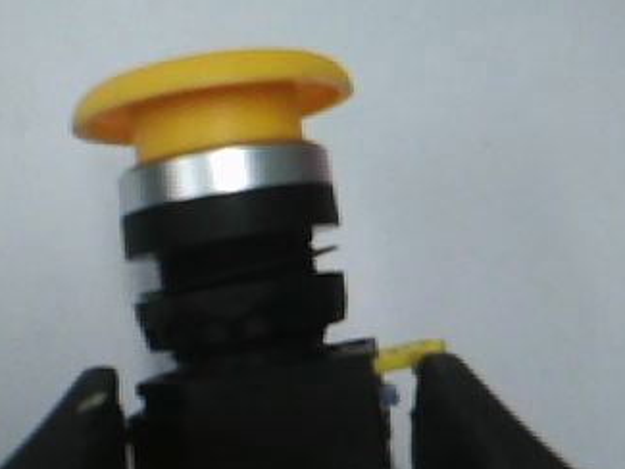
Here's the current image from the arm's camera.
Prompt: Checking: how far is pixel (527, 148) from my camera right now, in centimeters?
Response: 19.4 cm from the camera.

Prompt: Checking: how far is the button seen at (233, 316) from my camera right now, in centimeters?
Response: 11.2 cm from the camera.

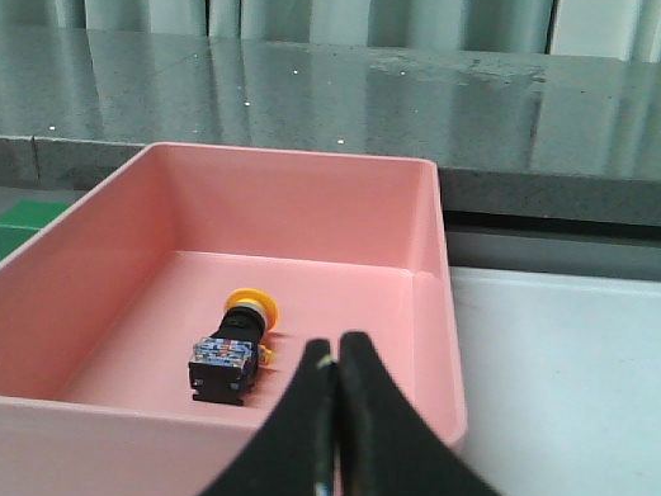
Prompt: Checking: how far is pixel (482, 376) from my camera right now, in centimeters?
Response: 42.4 cm from the camera.

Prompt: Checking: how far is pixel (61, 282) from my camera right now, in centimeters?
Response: 38.3 cm from the camera.

